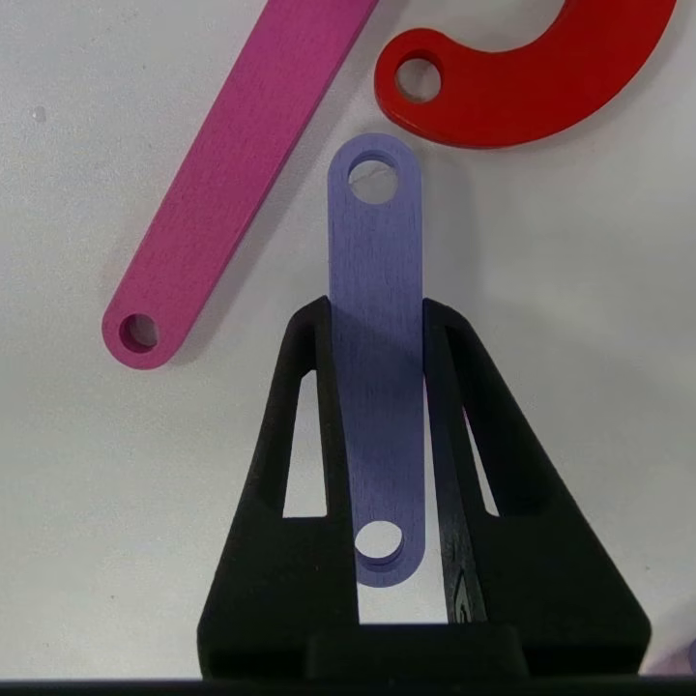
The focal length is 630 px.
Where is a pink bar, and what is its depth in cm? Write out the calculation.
Location: (240, 174)
Edges: (190, 148), (268, 192)
Size in pixels = √((268 − 190)² + (192 − 148)²) = 90 px
True size ≈ 1.9 cm
Depth = focal length × true size ÷ size in pixels = 630 × 1.9 ÷ 90 = 13.3 cm
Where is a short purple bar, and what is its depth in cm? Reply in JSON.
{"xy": [375, 233], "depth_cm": 11.8}
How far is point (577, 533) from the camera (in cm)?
7.7
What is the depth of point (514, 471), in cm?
9.0
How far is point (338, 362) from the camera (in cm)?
12.3
